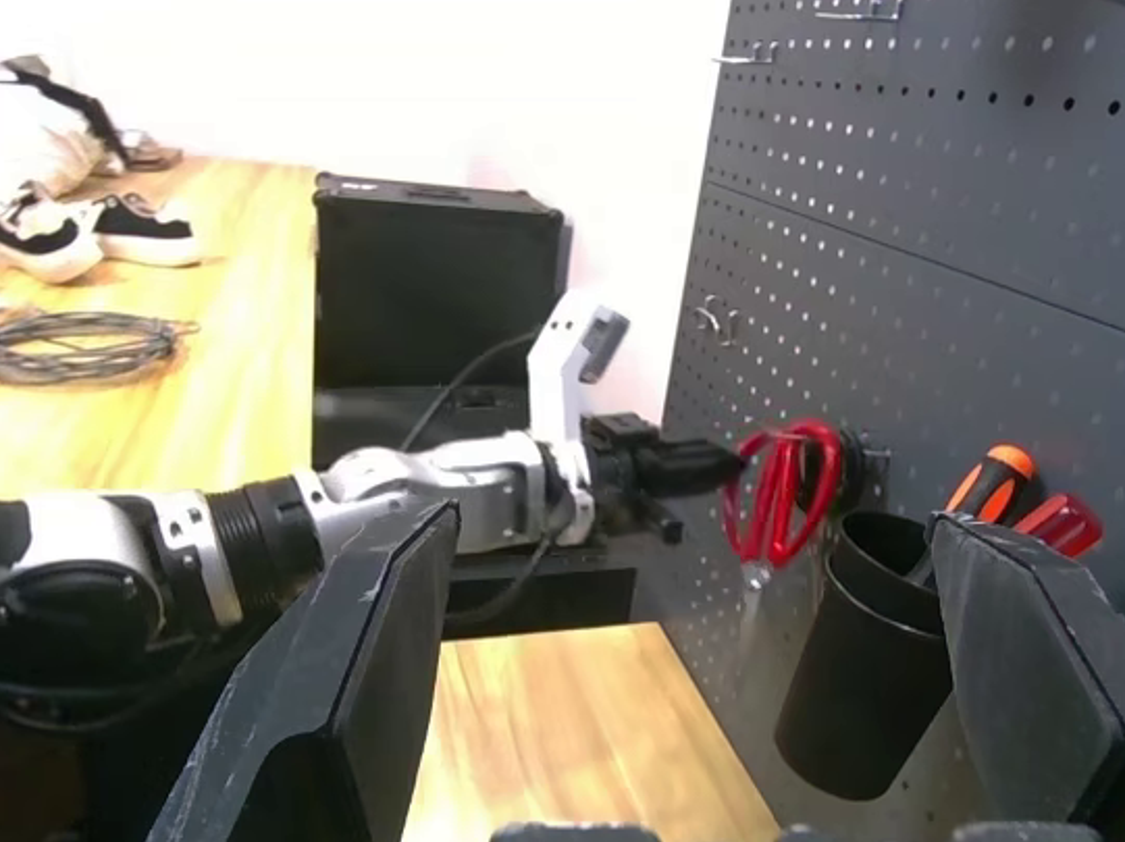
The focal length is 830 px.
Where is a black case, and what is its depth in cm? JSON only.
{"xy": [435, 271], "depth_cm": 152.1}
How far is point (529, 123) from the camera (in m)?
1.714
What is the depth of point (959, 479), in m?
0.429
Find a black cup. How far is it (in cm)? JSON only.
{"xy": [870, 687], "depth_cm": 34.7}
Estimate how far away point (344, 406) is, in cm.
149.3
